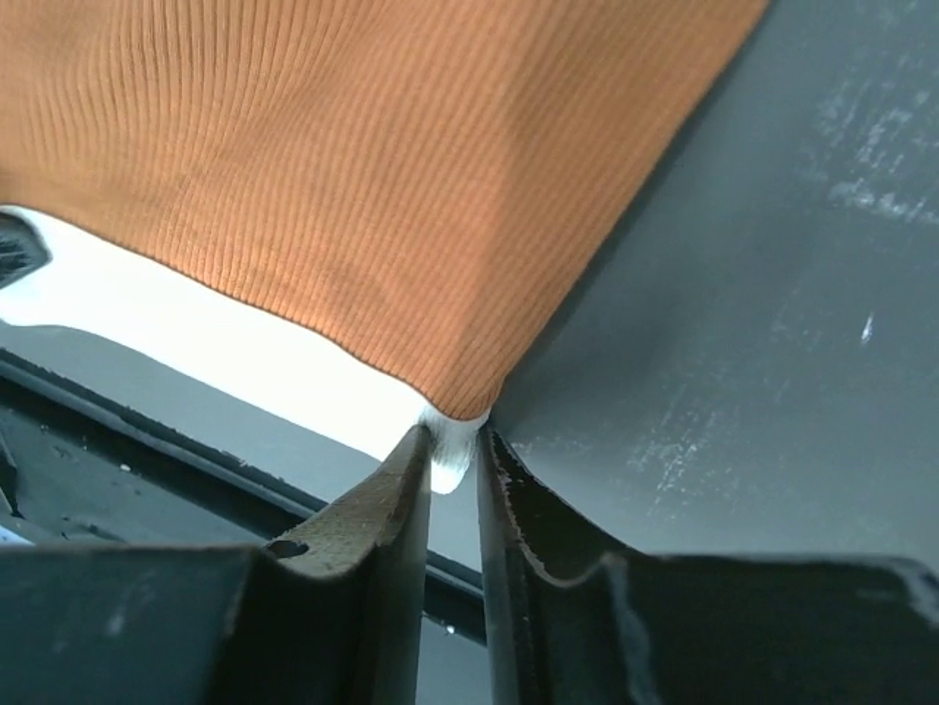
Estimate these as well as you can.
the orange cloth at x=399, y=175 forward distance from tips along the approach axis (centimeters) = 1.7
